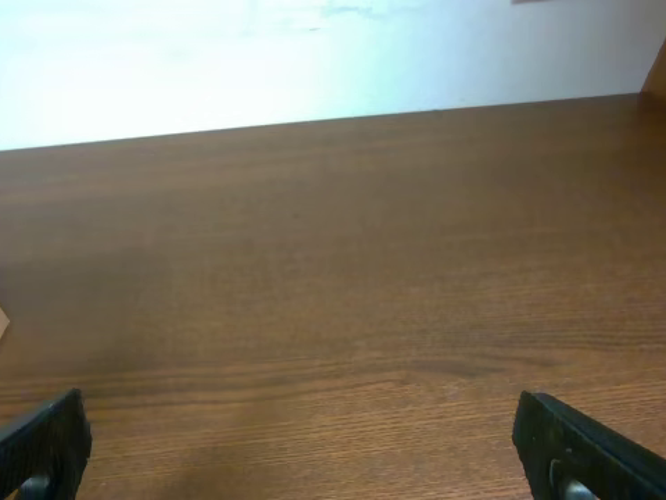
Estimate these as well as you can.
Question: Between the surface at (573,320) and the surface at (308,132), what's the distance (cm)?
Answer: about 37.9 centimeters

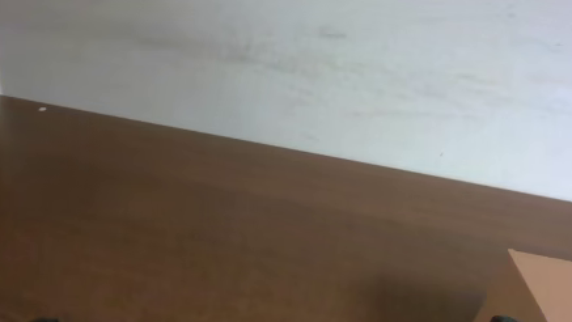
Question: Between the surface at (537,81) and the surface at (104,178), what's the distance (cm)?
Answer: about 55.1 centimeters

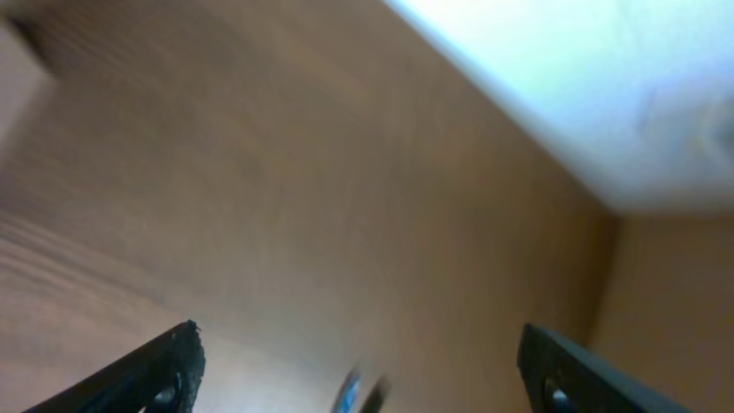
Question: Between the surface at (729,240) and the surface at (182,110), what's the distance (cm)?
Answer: about 69.3 centimeters

